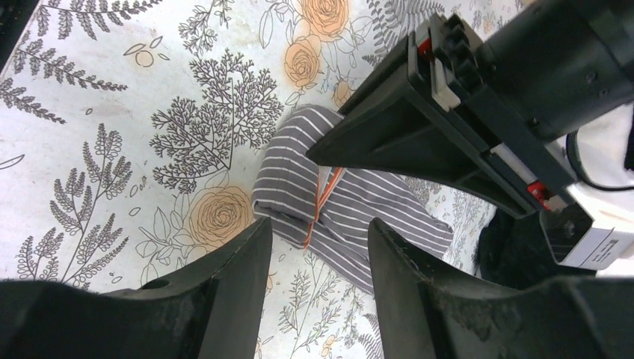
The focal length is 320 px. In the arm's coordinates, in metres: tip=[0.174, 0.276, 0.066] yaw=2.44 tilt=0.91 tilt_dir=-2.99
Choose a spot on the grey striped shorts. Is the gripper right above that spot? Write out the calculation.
Grey striped shorts: at (371, 194)
Where the gripper would land: (277, 206)
Offset right in the image ≈ 0.091 m
Offset up in the image ≈ -0.013 m, after correcting for the viewing angle (in raw pixels, the point is above the landing spot)
Image right, in the arm's axes = (cos(yaw), sin(yaw)) = (cos(2.44), sin(2.44)) = (-0.764, 0.645)
Image up, in the arm's axes = (-sin(yaw), cos(yaw)) = (-0.645, -0.764)
Move = offset right × image right + offset up × image up = 0.091 × (-0.764, 0.645) + (-0.013) × (-0.645, -0.764) = (-0.061, 0.069) m
Goal = tip + move = (0.174, 0.276) + (-0.061, 0.069) = (0.113, 0.345) m
Distance to move = √((-0.061)² + 0.069²) = 0.092 m
Lined up (within 0.02 m)? 0.092 ≥ 0.02, so no
